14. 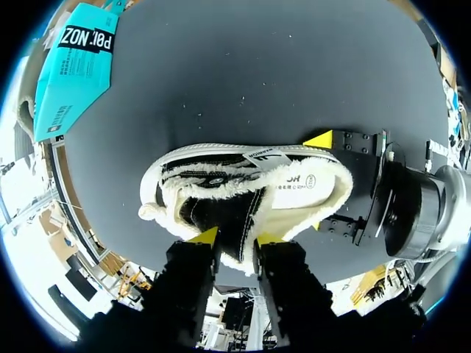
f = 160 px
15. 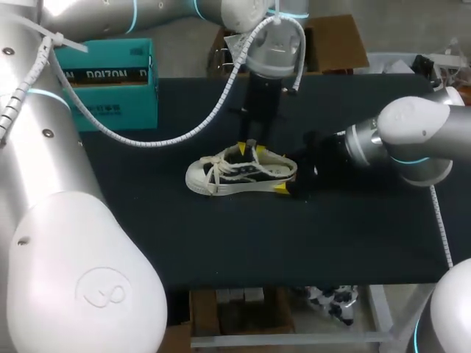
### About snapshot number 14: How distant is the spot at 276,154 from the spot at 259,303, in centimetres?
111.0 centimetres

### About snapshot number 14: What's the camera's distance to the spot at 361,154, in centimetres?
16.1 centimetres

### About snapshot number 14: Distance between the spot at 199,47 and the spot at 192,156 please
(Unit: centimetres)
15.0 centimetres

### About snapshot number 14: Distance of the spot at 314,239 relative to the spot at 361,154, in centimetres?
14.9 centimetres

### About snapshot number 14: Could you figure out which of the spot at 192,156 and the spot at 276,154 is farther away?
the spot at 192,156

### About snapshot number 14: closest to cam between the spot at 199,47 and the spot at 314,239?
the spot at 199,47

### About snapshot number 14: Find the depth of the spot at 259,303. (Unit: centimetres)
77.1 centimetres

